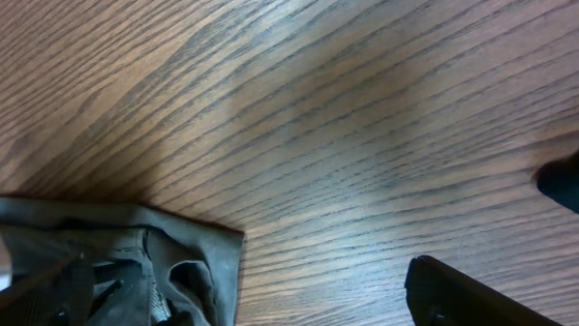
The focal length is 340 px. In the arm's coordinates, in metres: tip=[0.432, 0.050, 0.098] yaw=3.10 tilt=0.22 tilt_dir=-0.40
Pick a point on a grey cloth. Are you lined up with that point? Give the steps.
Grey cloth: pixel (186, 253)
Spot straight below the gripper: (288, 150)
Offset right in the image ≈ -0.062 m
Offset up in the image ≈ -0.074 m
Image right, in the arm's axes = (cos(yaw), sin(yaw)) = (cos(3.10), sin(3.10)) = (-0.999, 0.042)
Image up, in the arm's axes = (-sin(yaw), cos(yaw)) = (-0.042, -0.999)
Move = offset right × image right + offset up × image up = -0.062 × (-0.999, 0.042) + (-0.074) × (-0.042, -0.999) = (0.065, 0.071) m
Target = tip + move = (0.432, 0.050) + (0.065, 0.071) = (0.497, 0.121) m
Length of the move = √(0.065² + 0.071²) = 0.096 m
Lined up (within 0.02 m)? 0.096 ≥ 0.02, so no
